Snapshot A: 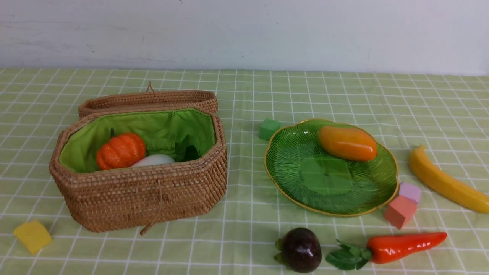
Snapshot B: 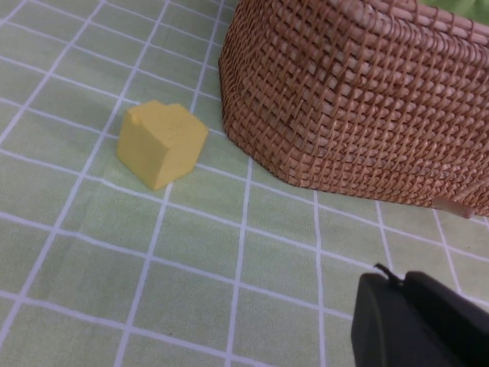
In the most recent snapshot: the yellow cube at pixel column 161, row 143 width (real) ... 0.054 m
